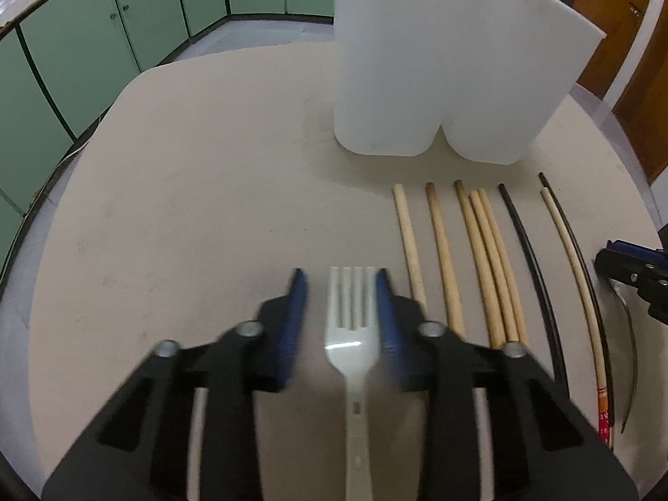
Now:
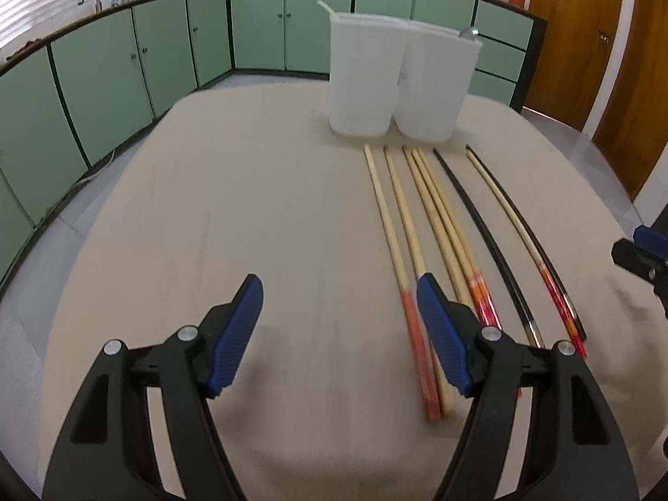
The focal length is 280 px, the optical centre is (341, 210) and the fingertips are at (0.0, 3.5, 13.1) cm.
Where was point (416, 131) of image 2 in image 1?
[477, 151]
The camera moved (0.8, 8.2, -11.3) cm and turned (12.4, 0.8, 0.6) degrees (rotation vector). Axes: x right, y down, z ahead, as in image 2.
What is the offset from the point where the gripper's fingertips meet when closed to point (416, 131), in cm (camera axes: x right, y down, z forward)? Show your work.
Same point in image 1: (477, 151)
Lens distortion: significant, but it mostly cancels in the depth
Corrected for the turn = (477, 151) rotated by (-12.4, -0.8, -0.6) degrees = (469, 211)
Shift in y = 211 - 131 = 80 px
Pixels from centre = 211 - 210 = 1 px
Depth = (focal length * move down - pixels from centre * move ahead) / shift = (280 * 8.2 - 1 * (-11.3)) / 80 = (2296 - (-11.3)) / 80 = 2307.3 / 80 = 28.8 cm
Right of the camera ≈ 8.2 cm
Down from the camera ≈ -8.6 cm
Offset = (right, down, depth) - fingertips = (8.2, -8.6, 28.8) - (0.0, 3.5, 13.1) = (8.2, -12.1, 15.7) cm
If I closed now, would that point be between the fingertips? no
